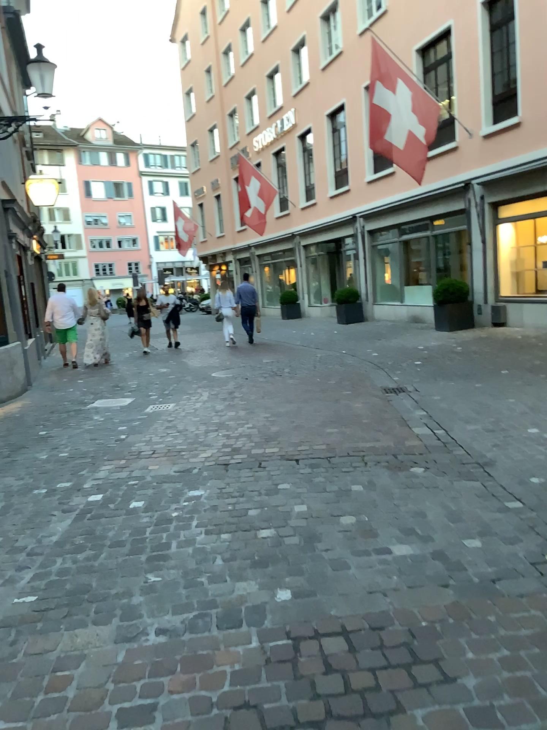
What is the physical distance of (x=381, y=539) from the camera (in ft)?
10.1

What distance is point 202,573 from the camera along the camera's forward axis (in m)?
2.83

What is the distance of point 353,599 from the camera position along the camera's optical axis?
8.24ft

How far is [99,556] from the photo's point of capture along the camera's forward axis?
312cm

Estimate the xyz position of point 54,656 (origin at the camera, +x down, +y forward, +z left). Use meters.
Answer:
(1.13, 2.29, 0.82)

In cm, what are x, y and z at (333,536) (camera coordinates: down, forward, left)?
(93, 314, -32)

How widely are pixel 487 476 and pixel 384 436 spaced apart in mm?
1208

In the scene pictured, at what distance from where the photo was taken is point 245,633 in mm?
2318

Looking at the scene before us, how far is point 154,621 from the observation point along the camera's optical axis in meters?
2.45

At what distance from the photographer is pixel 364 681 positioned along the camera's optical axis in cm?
199

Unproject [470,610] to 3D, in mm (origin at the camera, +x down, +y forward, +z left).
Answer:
(988, 2369, -773)

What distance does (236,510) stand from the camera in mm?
3592

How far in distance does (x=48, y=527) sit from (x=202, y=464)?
1.29 m

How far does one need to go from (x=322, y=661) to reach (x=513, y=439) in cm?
302

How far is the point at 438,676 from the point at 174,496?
7.49 feet

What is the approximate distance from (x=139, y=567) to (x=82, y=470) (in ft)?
6.44

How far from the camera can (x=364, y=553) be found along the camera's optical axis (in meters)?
2.92
